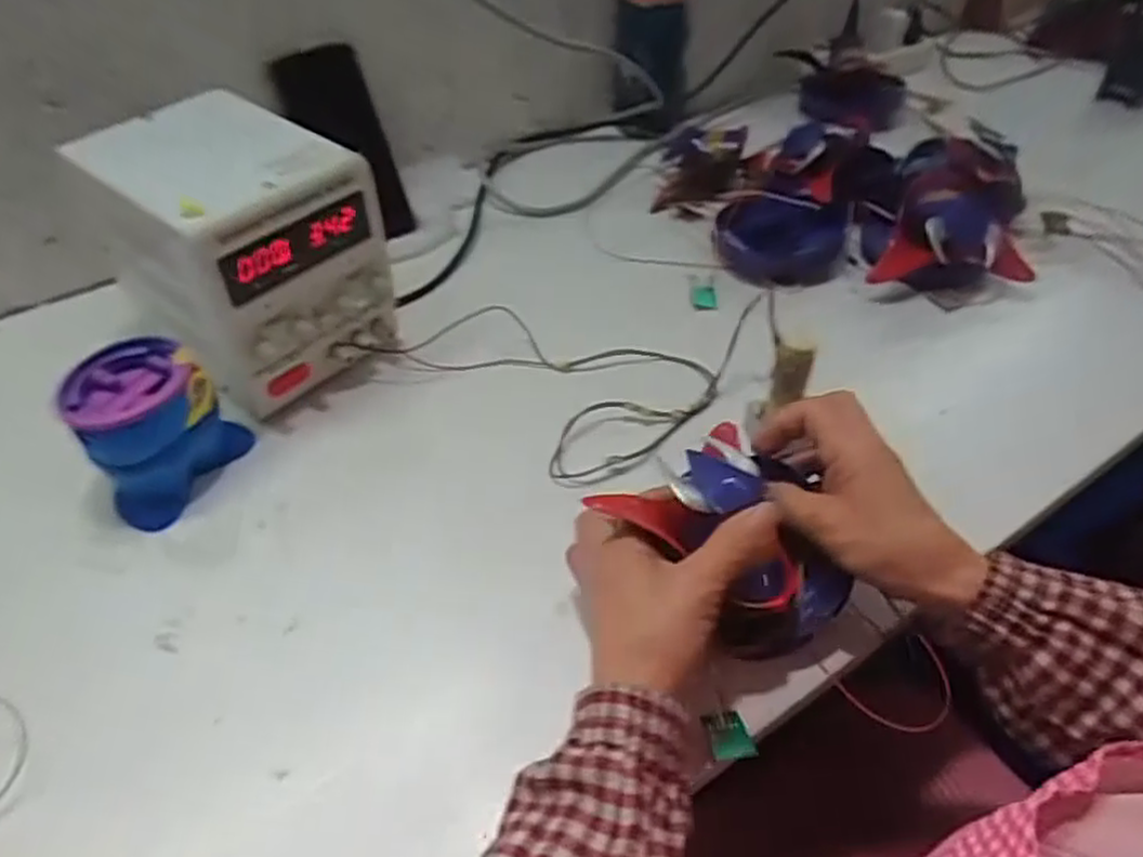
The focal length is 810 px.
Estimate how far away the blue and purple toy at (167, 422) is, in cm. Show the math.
Opposite edges: (71, 369), (184, 511)
True size ~ 11.6 cm
Apparent size = sqrt((184 - 71)**2 + (511 - 369)**2) = 181 px
Depth = focal length * true size / apparent size = 810 * 11.6 / 181 = 51.9 cm
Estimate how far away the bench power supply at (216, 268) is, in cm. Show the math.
Opposite edges: (168, 104), (330, 378)
True size ~ 22.8 cm
Apparent size = sqrt((330 - 168)**2 + (378 - 104)**2) = 318 px
Depth = focal length * true size / apparent size = 810 * 22.8 / 318 = 58.1 cm
